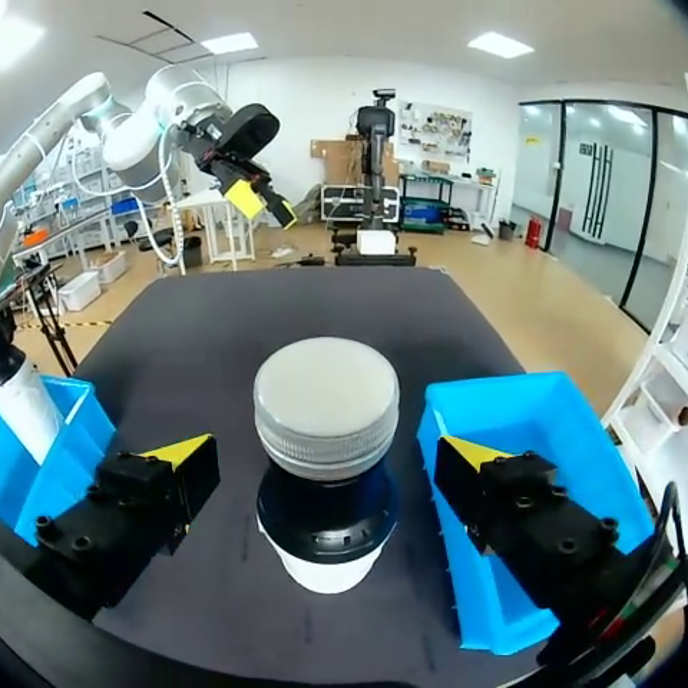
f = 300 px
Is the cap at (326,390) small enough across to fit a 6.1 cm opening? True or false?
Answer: True.
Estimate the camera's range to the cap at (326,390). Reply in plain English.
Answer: Looking through the camera, the cap at (326,390) is about 7.6 cm away.
